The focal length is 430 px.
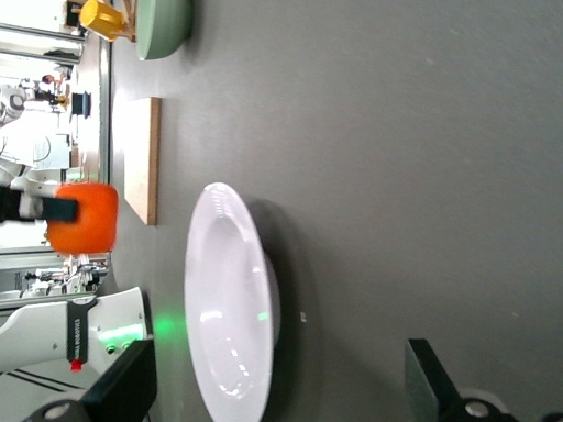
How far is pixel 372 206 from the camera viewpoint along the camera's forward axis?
244 millimetres

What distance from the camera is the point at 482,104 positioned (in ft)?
0.584

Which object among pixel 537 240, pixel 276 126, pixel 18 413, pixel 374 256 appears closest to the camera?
pixel 537 240

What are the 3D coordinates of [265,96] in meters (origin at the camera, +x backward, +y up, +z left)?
(-0.373, 0.101, 0.014)

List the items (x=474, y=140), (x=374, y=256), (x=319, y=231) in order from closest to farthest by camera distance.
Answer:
(x=474, y=140) → (x=374, y=256) → (x=319, y=231)

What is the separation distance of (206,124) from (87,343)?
1.831 ft

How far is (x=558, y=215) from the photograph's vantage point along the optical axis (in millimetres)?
150

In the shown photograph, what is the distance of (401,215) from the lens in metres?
0.223

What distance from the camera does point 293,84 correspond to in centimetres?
32.7

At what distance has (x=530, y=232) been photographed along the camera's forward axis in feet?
0.524

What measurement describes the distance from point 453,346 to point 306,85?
0.204 meters

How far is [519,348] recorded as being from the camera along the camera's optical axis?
164 millimetres

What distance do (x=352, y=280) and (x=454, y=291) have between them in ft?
0.258

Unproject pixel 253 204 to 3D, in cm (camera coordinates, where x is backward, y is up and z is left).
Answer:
(-39.8, 0.6, 2.6)

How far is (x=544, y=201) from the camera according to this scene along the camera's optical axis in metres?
0.155

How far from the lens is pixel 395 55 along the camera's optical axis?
0.226 meters

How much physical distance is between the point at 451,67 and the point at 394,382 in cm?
16.5

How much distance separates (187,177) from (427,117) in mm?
448

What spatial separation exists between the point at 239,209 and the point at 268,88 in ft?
0.363

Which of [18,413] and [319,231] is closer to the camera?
[319,231]

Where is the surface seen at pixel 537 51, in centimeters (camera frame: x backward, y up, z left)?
(-15.6, 6.1, -9.8)

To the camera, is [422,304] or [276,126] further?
[276,126]
